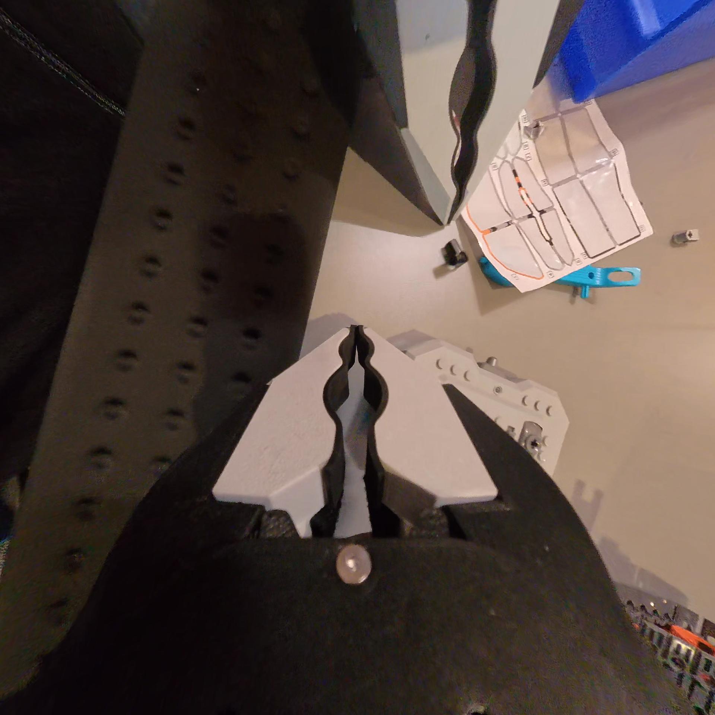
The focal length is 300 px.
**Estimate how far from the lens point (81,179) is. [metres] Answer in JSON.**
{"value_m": 0.130}

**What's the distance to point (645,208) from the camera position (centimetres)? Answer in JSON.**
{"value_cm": 21.8}

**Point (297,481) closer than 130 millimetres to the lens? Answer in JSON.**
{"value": true}

